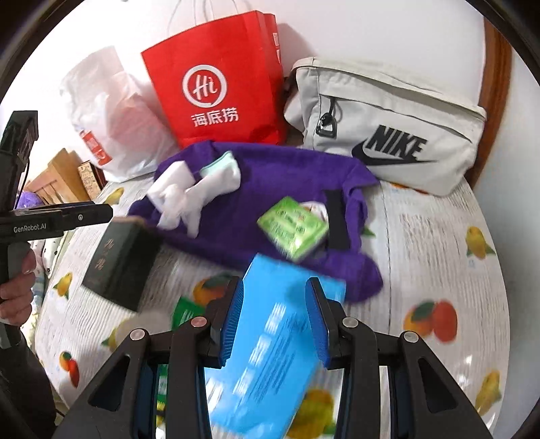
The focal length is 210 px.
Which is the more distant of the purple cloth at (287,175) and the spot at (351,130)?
the purple cloth at (287,175)
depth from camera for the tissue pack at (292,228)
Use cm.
~23.6 cm
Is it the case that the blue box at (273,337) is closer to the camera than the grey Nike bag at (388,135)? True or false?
true
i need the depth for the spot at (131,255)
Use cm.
~22.0 cm
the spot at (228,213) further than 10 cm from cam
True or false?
true
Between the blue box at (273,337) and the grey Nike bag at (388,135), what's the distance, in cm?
~28.8 cm
